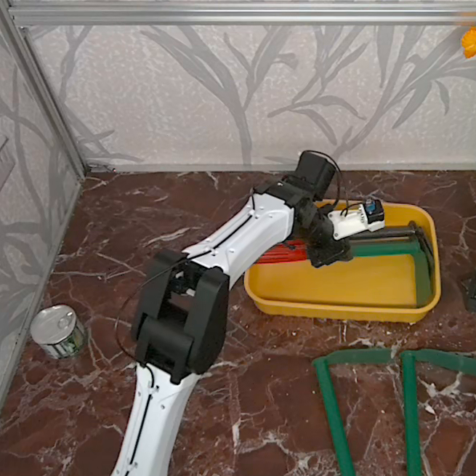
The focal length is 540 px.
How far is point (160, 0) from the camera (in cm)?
96.2
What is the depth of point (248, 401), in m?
0.895
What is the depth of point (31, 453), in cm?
84.0
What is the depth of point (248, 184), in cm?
121.6
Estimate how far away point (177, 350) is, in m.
0.596
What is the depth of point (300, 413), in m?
0.877
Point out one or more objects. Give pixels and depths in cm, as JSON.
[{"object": "tin can", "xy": [56, 328], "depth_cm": 91.9}]
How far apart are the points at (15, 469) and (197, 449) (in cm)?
27.8
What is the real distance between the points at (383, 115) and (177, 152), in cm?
48.0
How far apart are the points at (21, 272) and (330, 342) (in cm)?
61.4
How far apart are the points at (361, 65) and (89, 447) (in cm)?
83.9
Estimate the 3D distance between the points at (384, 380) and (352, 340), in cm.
9.0
